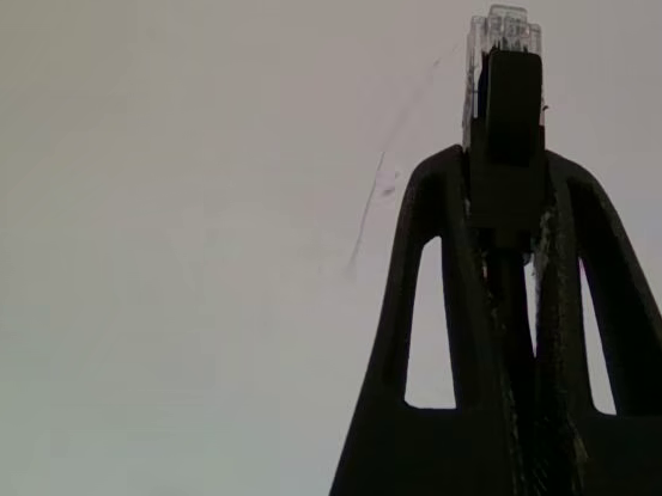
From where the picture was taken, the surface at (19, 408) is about 0.481 m away.
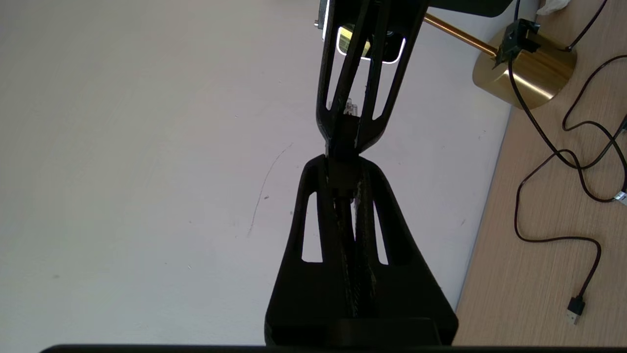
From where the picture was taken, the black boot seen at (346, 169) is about 0.115 m away.
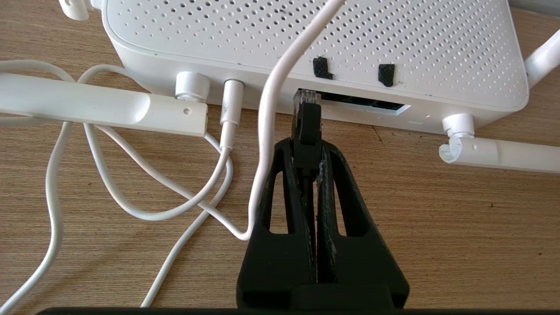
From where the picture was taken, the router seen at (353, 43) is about 0.161 m away.
